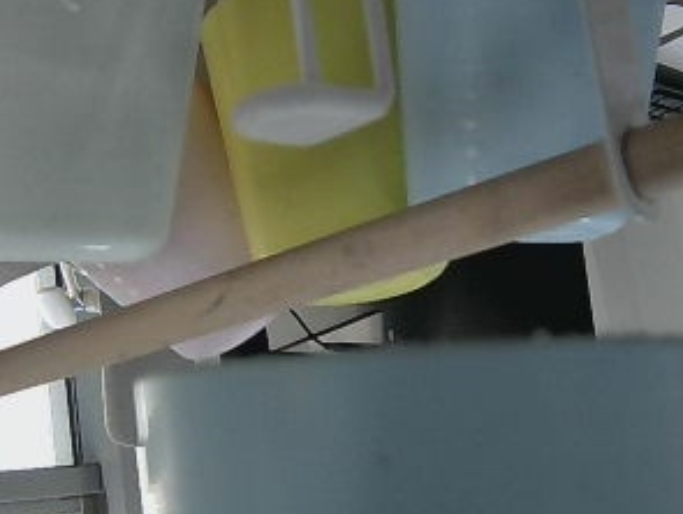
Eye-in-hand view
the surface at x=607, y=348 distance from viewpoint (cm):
7.8
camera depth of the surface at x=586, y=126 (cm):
25.4
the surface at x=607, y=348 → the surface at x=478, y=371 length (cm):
1.1
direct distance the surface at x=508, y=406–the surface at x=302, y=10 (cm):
14.4
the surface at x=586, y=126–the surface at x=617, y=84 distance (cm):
5.5
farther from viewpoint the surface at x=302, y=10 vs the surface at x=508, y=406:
surface at x=302, y=10
